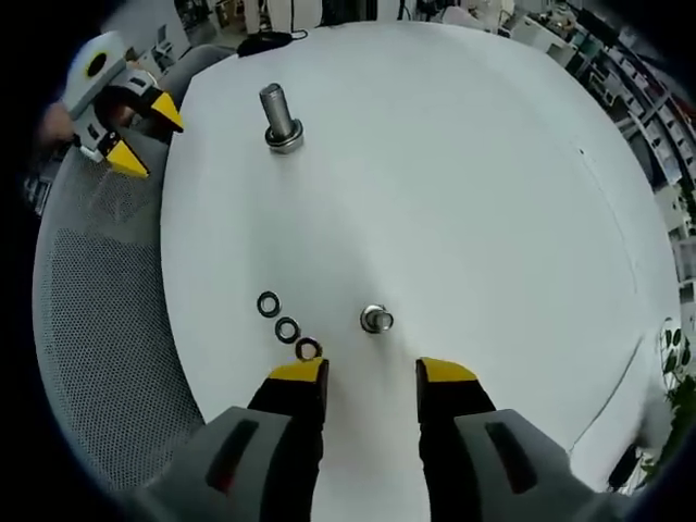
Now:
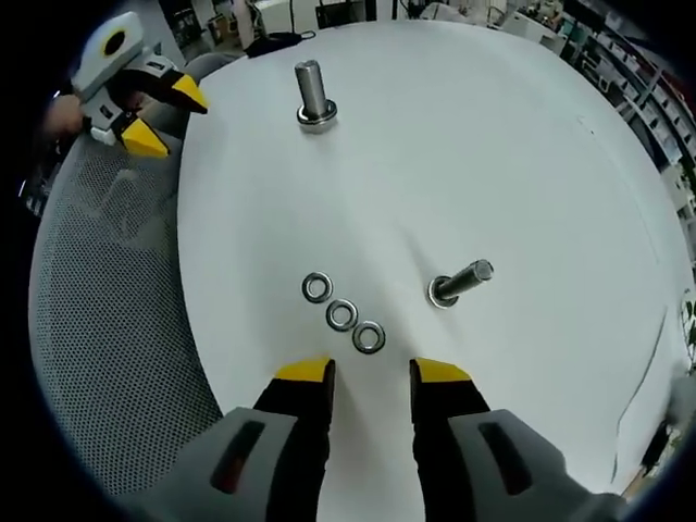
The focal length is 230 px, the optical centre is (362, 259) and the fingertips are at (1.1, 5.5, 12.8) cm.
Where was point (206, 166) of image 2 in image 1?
[186, 181]
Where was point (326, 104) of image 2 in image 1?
[293, 125]
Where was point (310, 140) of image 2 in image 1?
[277, 160]
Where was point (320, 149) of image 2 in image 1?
[286, 169]
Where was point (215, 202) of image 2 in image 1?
[192, 219]
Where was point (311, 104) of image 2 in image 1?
[277, 126]
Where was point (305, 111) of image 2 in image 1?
[272, 131]
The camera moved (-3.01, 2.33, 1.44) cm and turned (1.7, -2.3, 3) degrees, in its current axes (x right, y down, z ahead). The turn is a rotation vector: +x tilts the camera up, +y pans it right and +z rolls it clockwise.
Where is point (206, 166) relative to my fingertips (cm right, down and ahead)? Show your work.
Match in image 1: (186, 181)
Lens distortion: too large to triangulate
Estimated depth: about 18.3 cm
Right of the camera: about -16.2 cm
Down from the camera: about -9.5 cm
From the fingertips = (right, down, depth) - fingertips = (-16.2, -9.5, 18.3) - (1.1, 5.5, 12.8) = (-17.3, -15.0, 5.5) cm
Between the fingers? no
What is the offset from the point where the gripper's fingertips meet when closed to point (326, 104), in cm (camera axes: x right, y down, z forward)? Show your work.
Match in image 1: (293, 125)
Lens distortion: too large to triangulate
Estimated depth: about 16.4 cm
Right of the camera: about -3.1 cm
Down from the camera: about -13.3 cm
From the fingertips = (right, down, depth) - fingertips = (-3.1, -13.3, 16.4) - (1.1, 5.5, 12.8) = (-4.2, -18.8, 3.6) cm
Between the fingers? no
